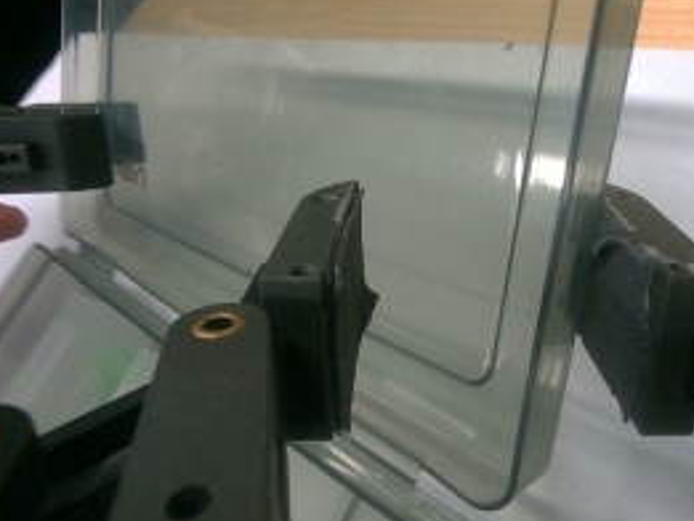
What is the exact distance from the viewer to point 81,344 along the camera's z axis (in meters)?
0.191

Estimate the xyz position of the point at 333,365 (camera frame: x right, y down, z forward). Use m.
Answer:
(-0.002, 0.015, 0.082)

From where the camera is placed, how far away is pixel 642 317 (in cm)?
7.3

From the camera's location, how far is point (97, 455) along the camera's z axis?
7.3cm

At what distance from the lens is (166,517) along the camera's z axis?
51mm

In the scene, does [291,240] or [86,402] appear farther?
[86,402]

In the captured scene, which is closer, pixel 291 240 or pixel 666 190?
pixel 291 240

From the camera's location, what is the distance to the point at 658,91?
14.3cm

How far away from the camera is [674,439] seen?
4.25 inches

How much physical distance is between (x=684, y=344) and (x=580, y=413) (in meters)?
0.046

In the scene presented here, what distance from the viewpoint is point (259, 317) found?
0.078 metres

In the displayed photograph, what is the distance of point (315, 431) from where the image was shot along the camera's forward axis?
0.084m

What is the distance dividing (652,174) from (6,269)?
1.075 ft

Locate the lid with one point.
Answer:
(368, 94)

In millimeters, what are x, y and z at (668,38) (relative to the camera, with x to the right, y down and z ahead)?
(104, -72, 173)

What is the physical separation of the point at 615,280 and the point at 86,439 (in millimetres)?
72

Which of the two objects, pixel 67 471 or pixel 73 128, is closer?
pixel 67 471

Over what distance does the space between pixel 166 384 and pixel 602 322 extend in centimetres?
6.3
